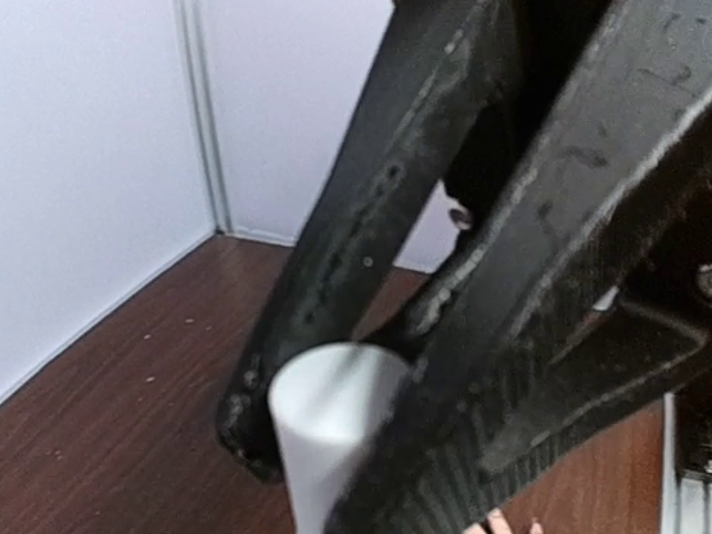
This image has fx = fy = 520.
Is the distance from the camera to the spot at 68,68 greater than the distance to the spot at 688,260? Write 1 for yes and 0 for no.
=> 1
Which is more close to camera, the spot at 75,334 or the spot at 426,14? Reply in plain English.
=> When the spot at 75,334 and the spot at 426,14 are compared by distance to the camera, the closer is the spot at 426,14.
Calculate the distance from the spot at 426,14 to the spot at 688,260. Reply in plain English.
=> The distance of the spot at 426,14 from the spot at 688,260 is about 0.05 m.
